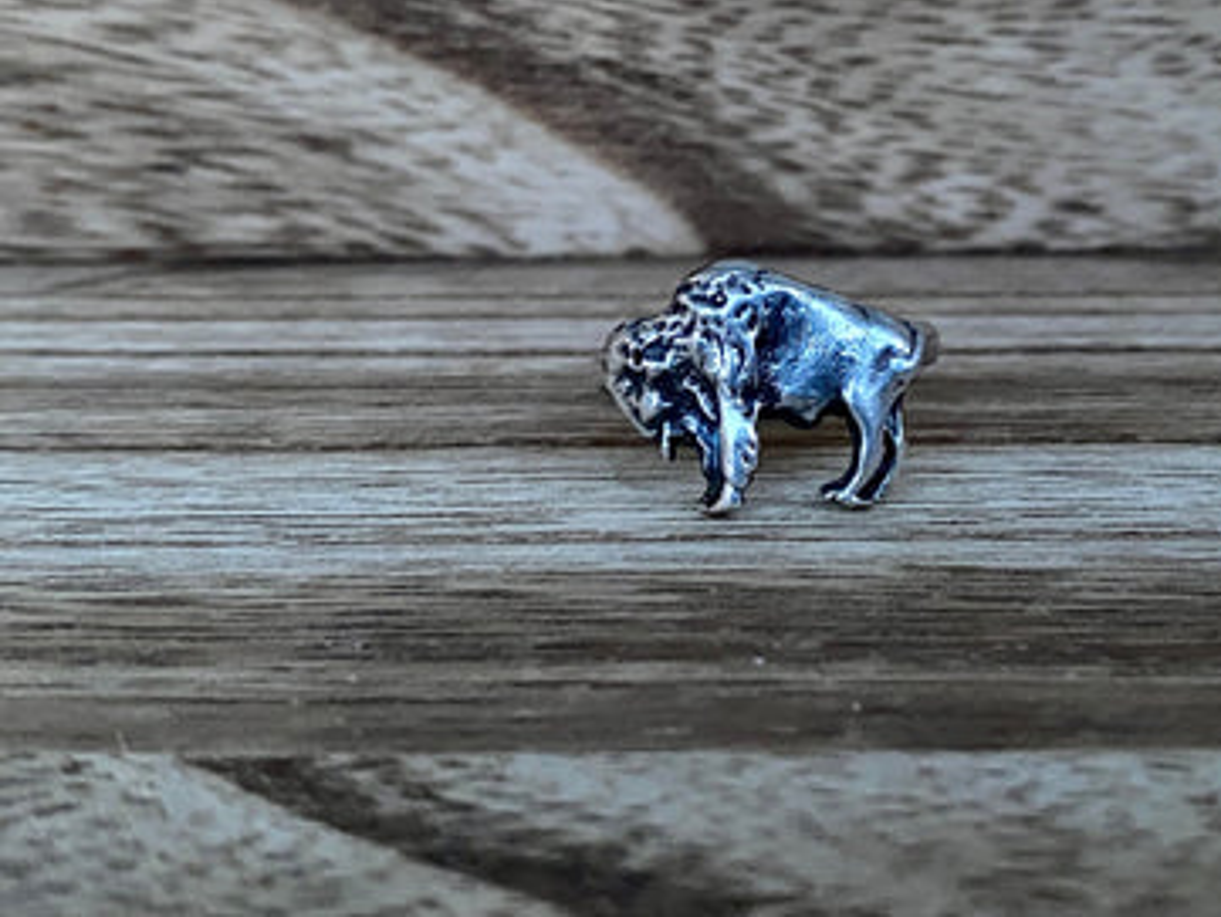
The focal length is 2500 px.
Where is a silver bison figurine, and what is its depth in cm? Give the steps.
Location: (766, 373)
Opposite edges: (603, 360), (904, 390)
Size in the image = √((904 − 603)² + (390 − 360)²) = 302 px
True size ≈ 1.6 cm
Distance from the camera = focal length × true size ÷ size in the image = 2500 × 1.6 ÷ 302 = 13.2 cm
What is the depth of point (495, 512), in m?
0.129
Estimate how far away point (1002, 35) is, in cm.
16.7
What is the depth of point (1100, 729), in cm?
11.2
